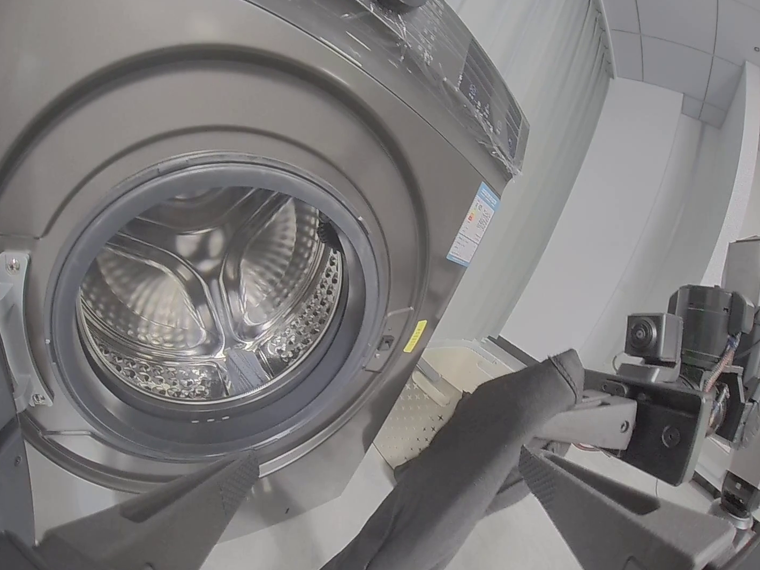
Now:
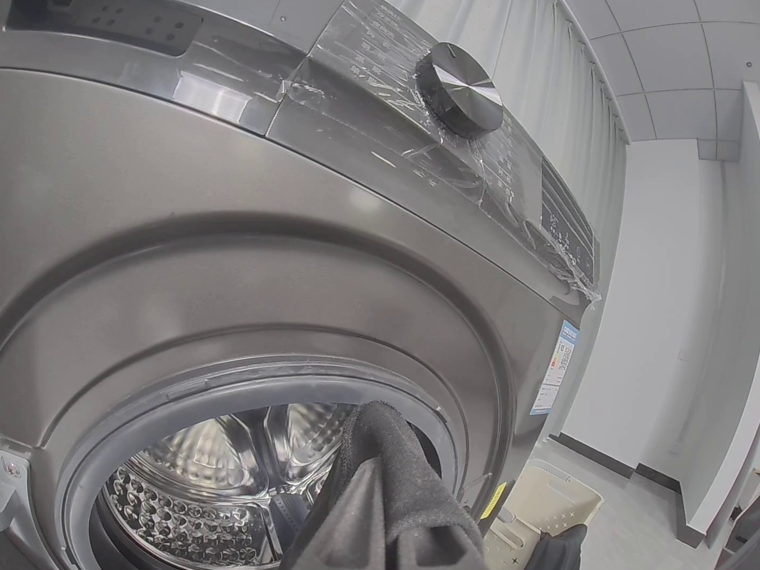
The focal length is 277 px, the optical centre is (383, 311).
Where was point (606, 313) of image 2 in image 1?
[556, 232]
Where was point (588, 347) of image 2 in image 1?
[534, 259]
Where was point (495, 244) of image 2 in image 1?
[414, 94]
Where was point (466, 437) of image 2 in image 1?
[388, 263]
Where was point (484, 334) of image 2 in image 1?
[403, 166]
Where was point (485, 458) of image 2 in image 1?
[408, 292]
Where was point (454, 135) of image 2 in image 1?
[384, 8]
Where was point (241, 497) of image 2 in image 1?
[199, 357]
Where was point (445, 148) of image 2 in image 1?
[374, 15]
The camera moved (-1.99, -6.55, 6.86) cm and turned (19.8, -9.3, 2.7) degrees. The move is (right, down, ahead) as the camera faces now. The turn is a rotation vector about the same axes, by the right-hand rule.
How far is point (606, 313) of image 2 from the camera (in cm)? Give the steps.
Match in image 1: (556, 232)
Lens distortion: too large to triangulate
Depth ~ 192.6 cm
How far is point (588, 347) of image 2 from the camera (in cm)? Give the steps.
Match in image 1: (534, 259)
Lens distortion: too large to triangulate
Depth ~ 190.1 cm
